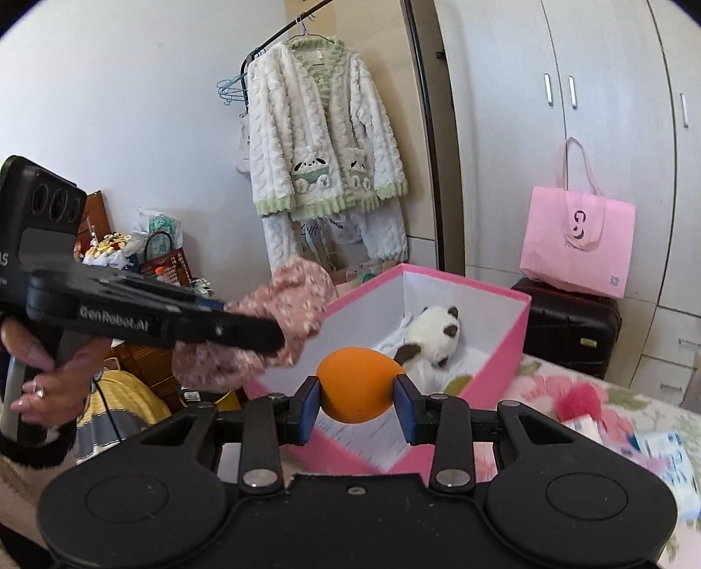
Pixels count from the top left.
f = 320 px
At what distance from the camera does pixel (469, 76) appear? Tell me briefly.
About 29.9 inches.

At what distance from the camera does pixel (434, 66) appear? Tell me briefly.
About 38.4 inches.

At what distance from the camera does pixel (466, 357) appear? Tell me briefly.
About 17.1 inches.

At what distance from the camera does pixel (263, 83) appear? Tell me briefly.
About 31.3 inches.

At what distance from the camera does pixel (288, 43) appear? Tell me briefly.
About 30.5 inches.

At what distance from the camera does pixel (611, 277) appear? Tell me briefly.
About 25.1 inches.

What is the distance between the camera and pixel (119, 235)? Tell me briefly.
Roughly 41.4 inches from the viewpoint.

